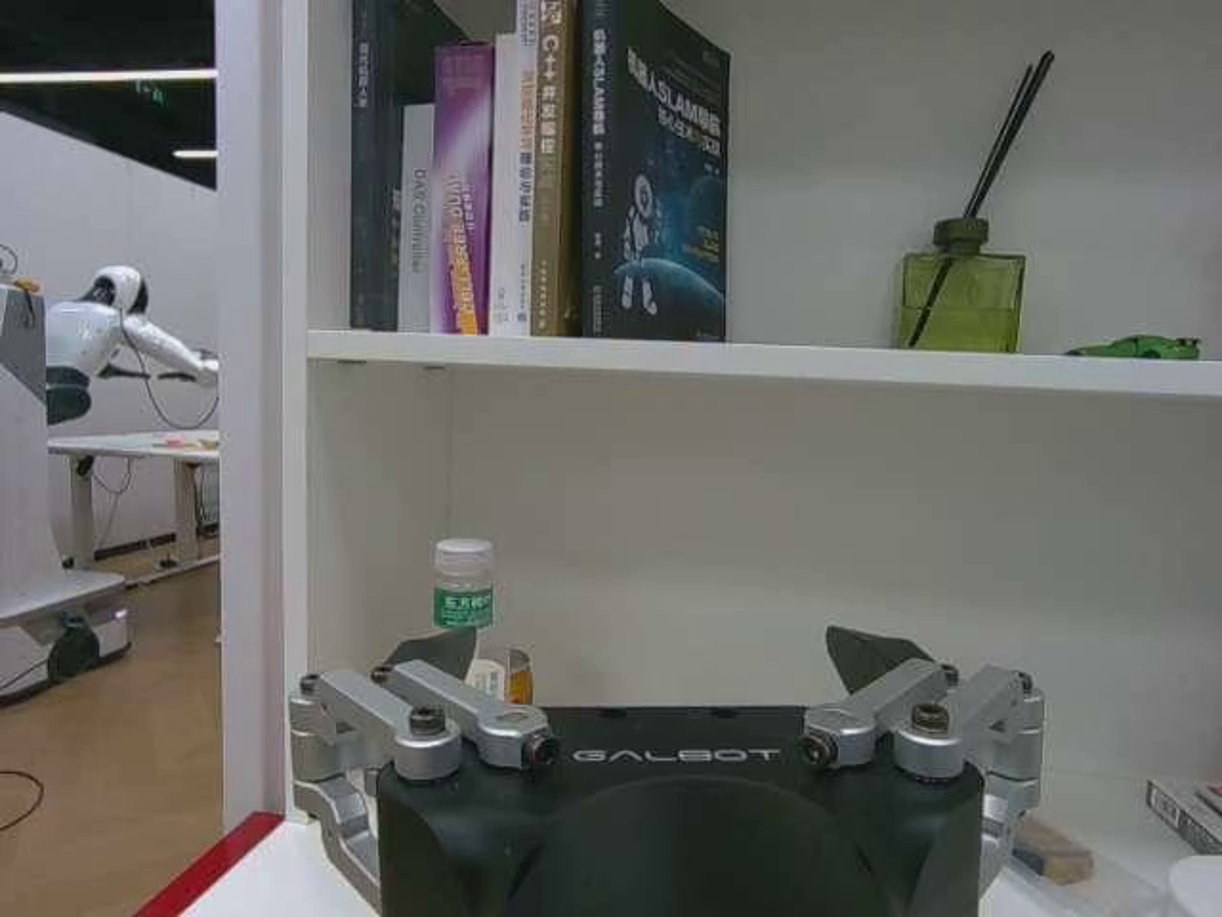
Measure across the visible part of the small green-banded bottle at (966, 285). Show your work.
Real size ≈ 8.8 cm
Edges: (904, 280), (1022, 290)
Size in pixels = √((1022 − 904)² + (290 − 280)²) = 118 px
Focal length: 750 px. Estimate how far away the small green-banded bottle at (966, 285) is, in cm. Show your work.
Distance = focal length × real size ÷ size in pixels = 750 × 8.8 ÷ 118 = 55.9 cm
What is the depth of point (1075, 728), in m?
0.644
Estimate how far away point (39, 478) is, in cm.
241.5
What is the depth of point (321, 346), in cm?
48.5
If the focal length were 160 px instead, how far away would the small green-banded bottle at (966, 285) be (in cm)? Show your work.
Distance = focal length × real size ÷ size in pixels = 160 × 8.8 ÷ 118 = 11.9 cm
